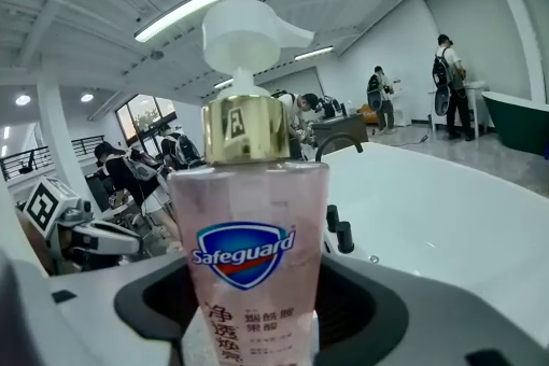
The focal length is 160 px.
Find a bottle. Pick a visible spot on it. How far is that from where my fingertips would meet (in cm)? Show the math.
Where the fingertips would meet: at (250, 251), depth ~ 10.7 cm
Bottle: at (251, 213), depth ~ 6.6 cm
Forward = object depth - fingertip depth = 6.6 - 10.7 = -4.1 cm
Right of the fingertips ~ 0.3 cm
Down from the fingertips ~ -3.7 cm
Distance = sqrt(forward**2 + right**2 + down**2) = sqrt((-4.1)**2 + 0.3**2 + (-3.7)**2) = 5.5 cm
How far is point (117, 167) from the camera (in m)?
1.266
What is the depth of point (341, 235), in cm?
39.6
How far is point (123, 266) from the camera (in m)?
0.063
